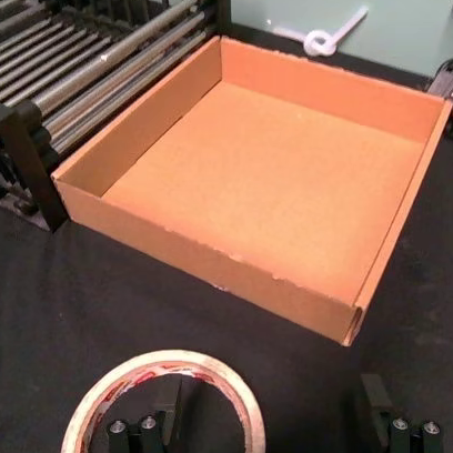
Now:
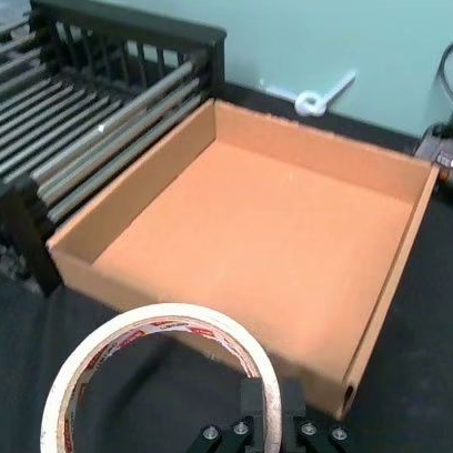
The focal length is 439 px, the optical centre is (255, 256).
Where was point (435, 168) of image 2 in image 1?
[449, 103]
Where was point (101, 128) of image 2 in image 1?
[105, 57]
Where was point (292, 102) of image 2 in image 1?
[301, 42]
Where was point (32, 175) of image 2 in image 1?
[36, 102]
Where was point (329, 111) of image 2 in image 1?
[338, 51]
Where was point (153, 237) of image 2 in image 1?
[159, 174]
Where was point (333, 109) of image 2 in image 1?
[343, 49]
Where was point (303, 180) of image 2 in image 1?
[312, 119]
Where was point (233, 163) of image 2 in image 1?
[240, 103]
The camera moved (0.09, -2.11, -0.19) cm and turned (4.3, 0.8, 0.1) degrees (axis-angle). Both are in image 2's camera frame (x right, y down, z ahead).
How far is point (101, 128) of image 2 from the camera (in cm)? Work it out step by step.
Same point in image 1: (105, 57)
Lens distortion: small
Corrected for the turn = (105, 57) rotated by (-4.3, -0.8, -0.1) degrees = (102, 95)
Disparity in y = 95 - 128 = -33 px
Pixels from centre = 95 - 256 = -161 px
Depth = (focal length * move down - pixels from centre * move ahead) / disparity = (439 * (-2.11) - (-161) * (-0.19)) / (-33) = (-926.29 - 30.59) / (-33) = -956.88 / (-33) = 29.0 cm
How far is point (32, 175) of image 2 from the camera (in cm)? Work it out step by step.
Same point in image 1: (36, 102)
Lens distortion: small
Corrected for the turn = (36, 102) rotated by (-4.3, -0.8, -0.1) degrees = (33, 138)
Disparity in y = 138 - 175 = -37 px
Pixels from centre = 138 - 256 = -118 px
Depth = (focal length * move down - pixels from centre * move ahead) / disparity = (439 * (-2.11) - (-118) * (-0.19)) / (-37) = (-926.29 - 22.42) / (-37) = -948.71 / (-37) = 25.6 cm
